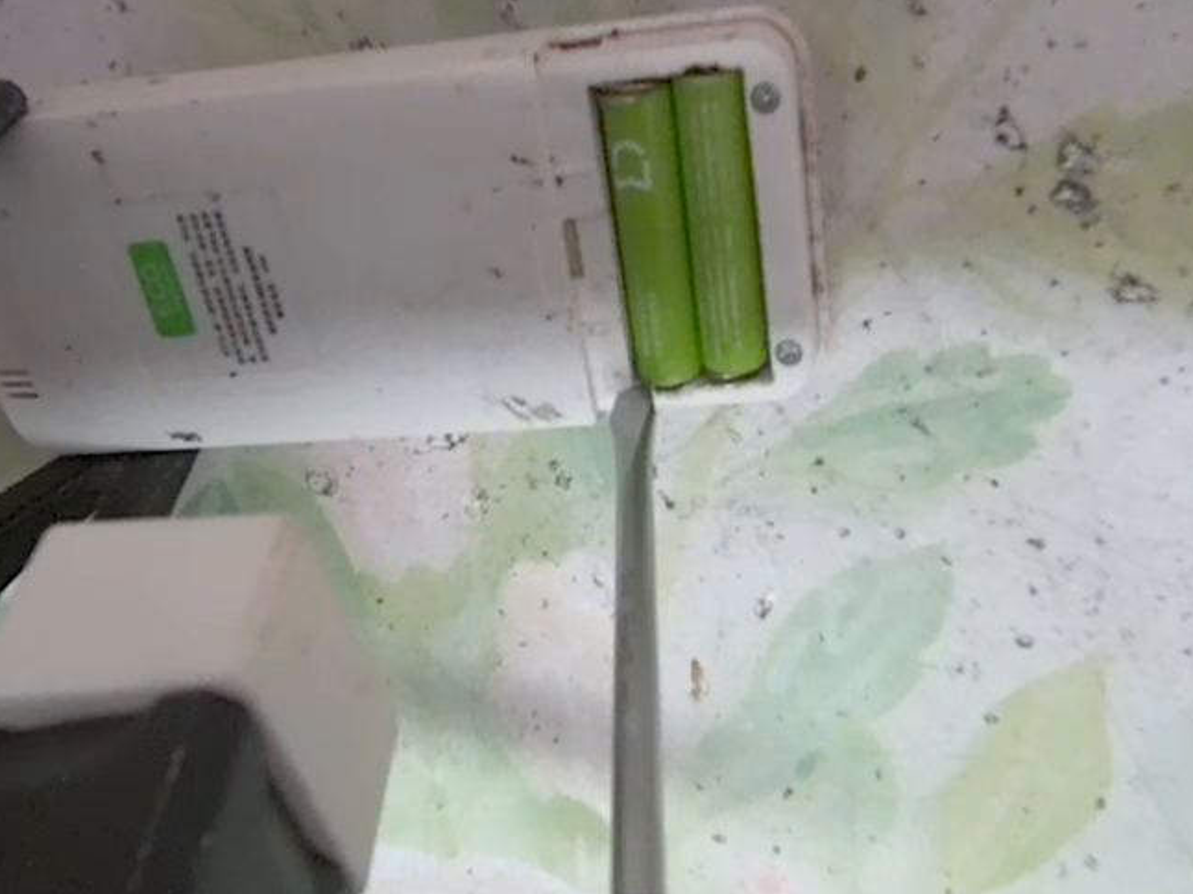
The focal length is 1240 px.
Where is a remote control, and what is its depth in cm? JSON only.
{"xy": [355, 244], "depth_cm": 18.6}
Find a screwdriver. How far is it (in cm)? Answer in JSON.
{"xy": [632, 645], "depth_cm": 14.3}
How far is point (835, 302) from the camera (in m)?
0.20
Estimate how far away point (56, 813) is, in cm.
9.2
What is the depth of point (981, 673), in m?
0.20
